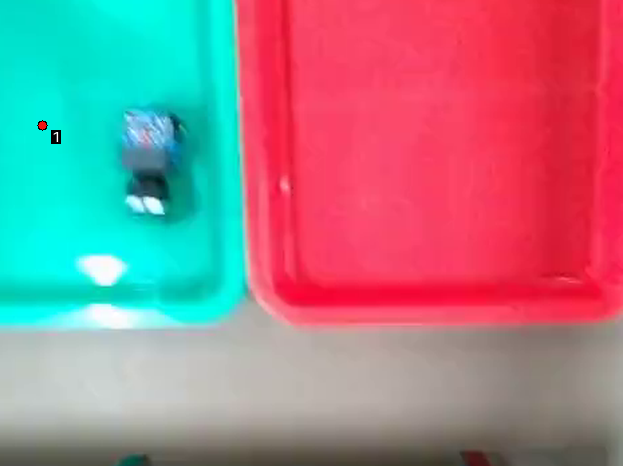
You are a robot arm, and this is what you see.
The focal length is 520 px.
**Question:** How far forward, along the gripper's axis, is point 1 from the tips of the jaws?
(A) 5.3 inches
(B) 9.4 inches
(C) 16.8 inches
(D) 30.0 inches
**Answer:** B

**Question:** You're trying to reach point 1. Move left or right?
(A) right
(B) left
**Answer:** B

